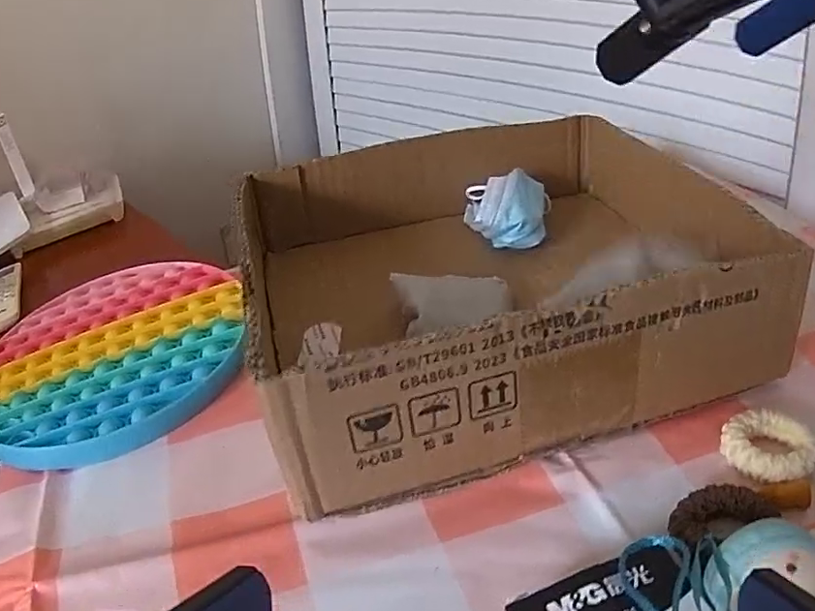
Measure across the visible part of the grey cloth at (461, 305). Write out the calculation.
Physical size ≈ 5.8 cm
Edges: (400, 305), (512, 305)
Apparent size = 512 − 400 = 112 px
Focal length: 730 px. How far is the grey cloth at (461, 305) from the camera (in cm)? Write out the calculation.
Distance from the camera = focal length × physical size / apparent size = 730 × 5.8 / 112 = 37.8 cm
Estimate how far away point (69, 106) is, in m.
0.749
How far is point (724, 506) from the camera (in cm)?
28.2
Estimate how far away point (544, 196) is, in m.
0.481
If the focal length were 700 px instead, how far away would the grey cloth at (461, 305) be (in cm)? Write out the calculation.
Distance from the camera = focal length × physical size / apparent size = 700 × 5.8 / 112 = 36.2 cm
